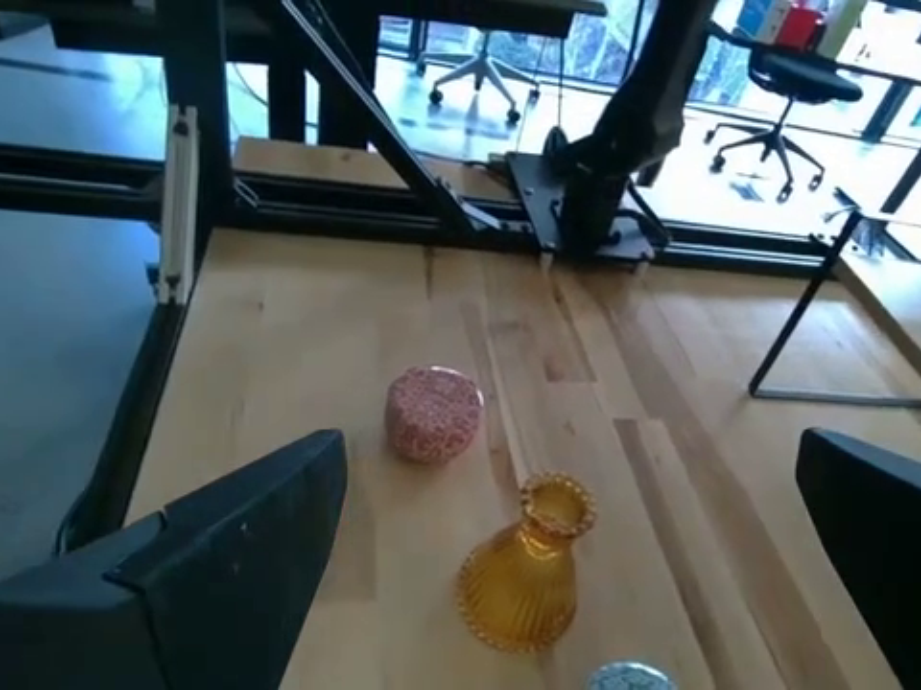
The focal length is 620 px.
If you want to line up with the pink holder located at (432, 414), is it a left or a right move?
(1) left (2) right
1
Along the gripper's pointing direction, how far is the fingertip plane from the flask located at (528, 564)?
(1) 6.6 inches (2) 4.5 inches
1
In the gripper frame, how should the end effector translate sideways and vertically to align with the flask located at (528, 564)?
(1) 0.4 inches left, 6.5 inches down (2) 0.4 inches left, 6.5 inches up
1
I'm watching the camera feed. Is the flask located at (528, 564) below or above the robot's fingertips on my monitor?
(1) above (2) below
2
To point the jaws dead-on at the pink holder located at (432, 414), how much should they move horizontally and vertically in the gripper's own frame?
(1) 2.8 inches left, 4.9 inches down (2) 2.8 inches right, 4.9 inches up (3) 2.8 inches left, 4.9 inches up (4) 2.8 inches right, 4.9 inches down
1
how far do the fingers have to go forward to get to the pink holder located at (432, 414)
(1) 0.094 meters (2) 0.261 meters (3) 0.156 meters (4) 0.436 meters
2
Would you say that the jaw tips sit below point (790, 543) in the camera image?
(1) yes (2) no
2
